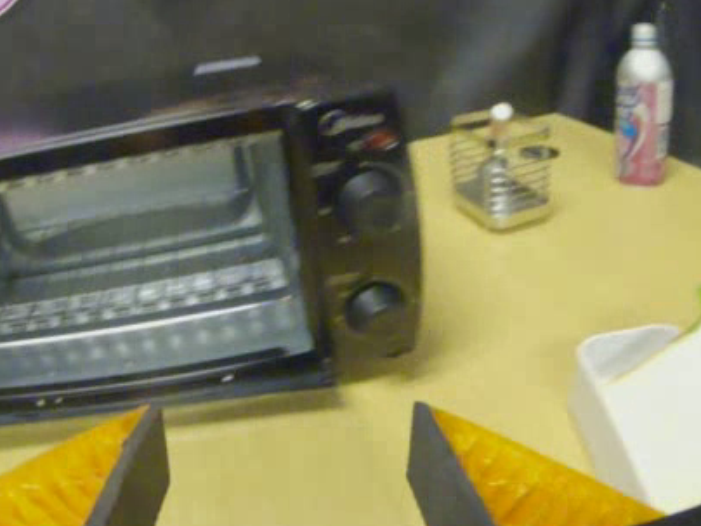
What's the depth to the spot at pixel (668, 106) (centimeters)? 52.6cm
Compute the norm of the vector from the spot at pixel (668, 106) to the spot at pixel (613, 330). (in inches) 12.8in
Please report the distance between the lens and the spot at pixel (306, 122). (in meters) 0.266m
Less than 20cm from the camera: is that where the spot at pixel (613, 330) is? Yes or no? no
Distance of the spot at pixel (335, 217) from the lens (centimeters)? 29.6cm
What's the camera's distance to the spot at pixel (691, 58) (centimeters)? 88.9cm
